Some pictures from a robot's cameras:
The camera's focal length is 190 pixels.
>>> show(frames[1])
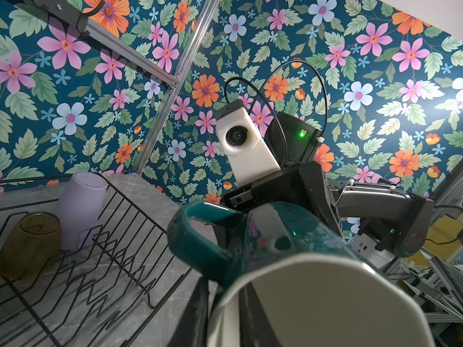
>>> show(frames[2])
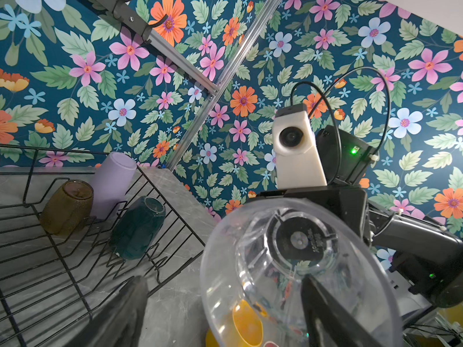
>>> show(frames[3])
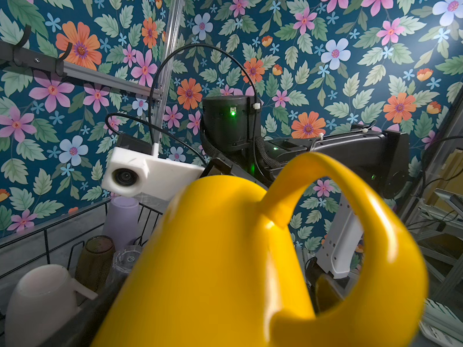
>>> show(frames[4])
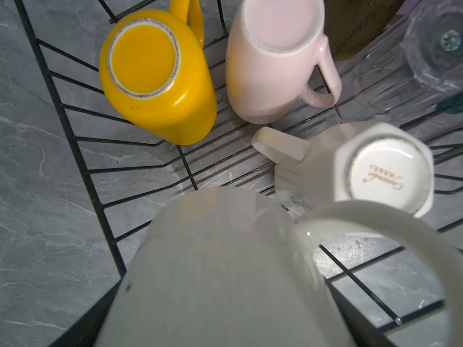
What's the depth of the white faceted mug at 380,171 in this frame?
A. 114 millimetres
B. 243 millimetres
A
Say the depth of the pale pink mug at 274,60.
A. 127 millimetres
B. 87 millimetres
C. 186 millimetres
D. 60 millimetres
A
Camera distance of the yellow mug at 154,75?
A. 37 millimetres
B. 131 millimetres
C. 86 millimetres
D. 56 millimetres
B
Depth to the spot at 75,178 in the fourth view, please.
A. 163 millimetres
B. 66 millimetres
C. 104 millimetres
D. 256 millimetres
D
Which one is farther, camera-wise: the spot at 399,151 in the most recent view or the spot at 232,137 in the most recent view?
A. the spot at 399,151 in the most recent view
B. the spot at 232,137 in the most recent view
B
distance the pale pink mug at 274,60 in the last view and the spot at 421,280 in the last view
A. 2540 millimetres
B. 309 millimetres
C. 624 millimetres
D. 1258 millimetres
B
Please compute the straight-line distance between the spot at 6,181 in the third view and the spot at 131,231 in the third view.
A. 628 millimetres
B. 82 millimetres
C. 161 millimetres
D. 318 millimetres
D
